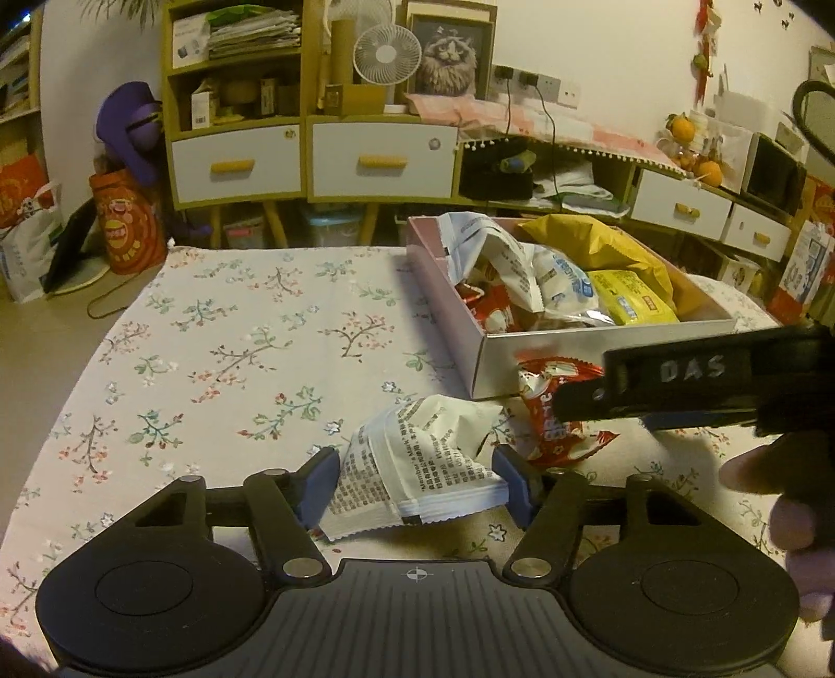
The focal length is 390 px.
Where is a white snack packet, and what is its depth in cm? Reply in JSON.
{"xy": [410, 464], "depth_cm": 13.8}
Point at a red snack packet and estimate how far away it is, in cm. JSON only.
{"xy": [567, 443], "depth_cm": 18.4}
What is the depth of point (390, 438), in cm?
14.3
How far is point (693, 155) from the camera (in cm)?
104.9
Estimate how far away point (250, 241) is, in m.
1.030
